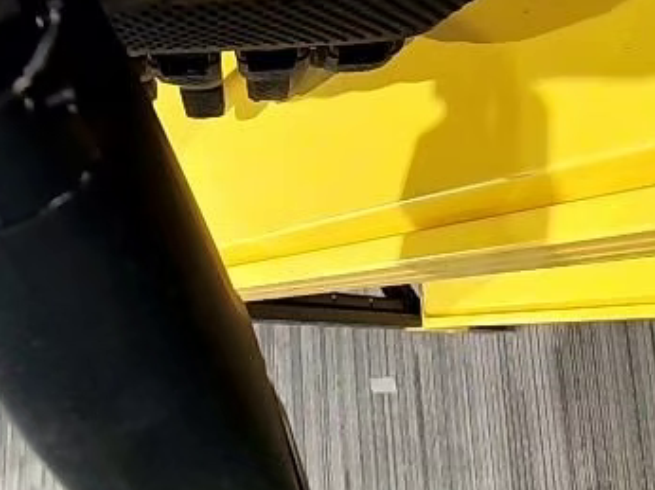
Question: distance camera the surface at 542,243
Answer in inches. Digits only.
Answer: 6.3

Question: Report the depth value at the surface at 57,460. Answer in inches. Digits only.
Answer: 2.6

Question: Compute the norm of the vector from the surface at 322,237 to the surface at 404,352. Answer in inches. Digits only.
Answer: 26.7

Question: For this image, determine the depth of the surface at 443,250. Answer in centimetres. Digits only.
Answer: 17.6

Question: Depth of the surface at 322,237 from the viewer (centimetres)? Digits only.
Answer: 20.3

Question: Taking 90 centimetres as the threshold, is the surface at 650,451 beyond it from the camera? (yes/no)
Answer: No

